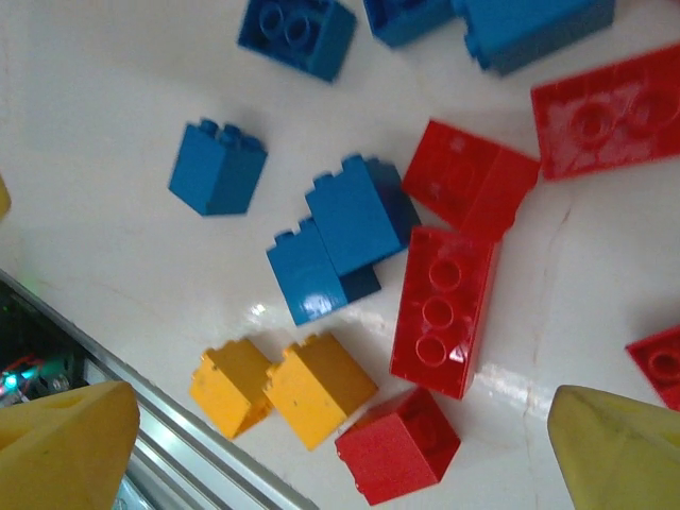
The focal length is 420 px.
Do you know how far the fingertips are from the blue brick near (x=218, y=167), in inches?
about 5.8 inches
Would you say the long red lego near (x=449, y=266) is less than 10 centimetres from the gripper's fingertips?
yep
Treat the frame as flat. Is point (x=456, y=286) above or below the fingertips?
above
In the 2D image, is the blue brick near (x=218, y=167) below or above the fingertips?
above
